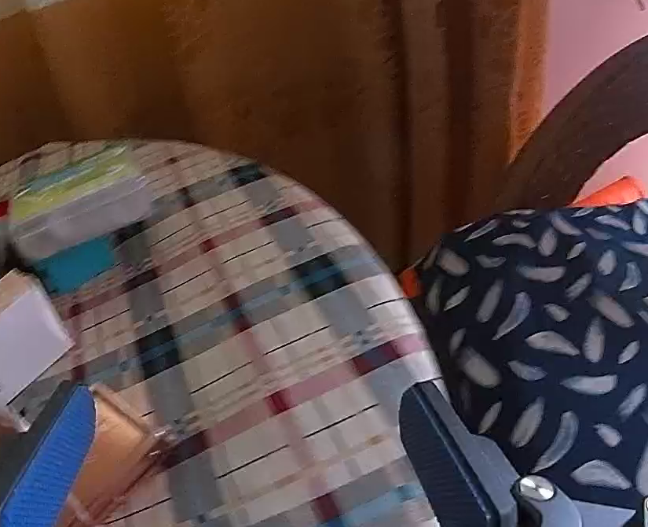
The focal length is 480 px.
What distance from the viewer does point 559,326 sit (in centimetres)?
27.4

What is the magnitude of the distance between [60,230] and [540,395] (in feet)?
0.90

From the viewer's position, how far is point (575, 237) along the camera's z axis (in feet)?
1.07

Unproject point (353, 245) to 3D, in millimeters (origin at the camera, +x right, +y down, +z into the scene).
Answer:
(15, -9, 240)

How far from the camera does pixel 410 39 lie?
38.3 centimetres

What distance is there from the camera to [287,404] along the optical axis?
0.18 metres

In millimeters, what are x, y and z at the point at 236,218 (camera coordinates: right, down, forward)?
(-49, -25, 267)

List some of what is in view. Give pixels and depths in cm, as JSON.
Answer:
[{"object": "desk", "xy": [239, 346], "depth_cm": 20.2}, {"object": "cushion", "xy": [632, 346], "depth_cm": 25.3}]

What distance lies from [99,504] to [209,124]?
0.39 meters

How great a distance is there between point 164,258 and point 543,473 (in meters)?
0.23

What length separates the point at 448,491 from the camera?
0.08 metres

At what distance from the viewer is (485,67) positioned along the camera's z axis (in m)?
0.38

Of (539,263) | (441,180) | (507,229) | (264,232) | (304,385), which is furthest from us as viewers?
(441,180)

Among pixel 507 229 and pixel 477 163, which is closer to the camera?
pixel 507 229

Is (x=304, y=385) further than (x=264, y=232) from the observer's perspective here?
No

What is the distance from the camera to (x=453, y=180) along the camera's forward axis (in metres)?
0.46

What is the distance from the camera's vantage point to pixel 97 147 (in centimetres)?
36.9

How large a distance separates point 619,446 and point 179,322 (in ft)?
0.78
